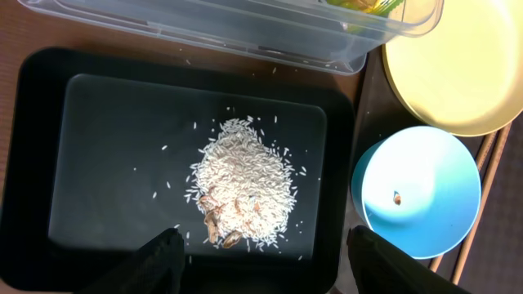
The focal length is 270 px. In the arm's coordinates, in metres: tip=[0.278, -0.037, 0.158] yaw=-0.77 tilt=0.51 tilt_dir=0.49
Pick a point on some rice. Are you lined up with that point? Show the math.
Rice: at (244, 184)
Where the gripper would land: (233, 187)
Offset right in the image ≈ 0.011 m
Offset up in the image ≈ 0.002 m
Image right, in the arm's axes = (cos(yaw), sin(yaw)) = (cos(-0.77), sin(-0.77)) = (0.718, -0.696)
Image up, in the arm's axes = (-sin(yaw), cos(yaw)) = (0.696, 0.718)
Move = offset right × image right + offset up × image up = 0.011 × (0.718, -0.696) + 0.002 × (0.696, 0.718) = (0.009, -0.006) m
Target = tip + move = (0.278, -0.037) + (0.009, -0.006) = (0.287, -0.043) m
Length of the move = √(0.009² + (-0.006)²) = 0.011 m
Lined up (within 0.02 m)? 0.011 < 0.02, so yes
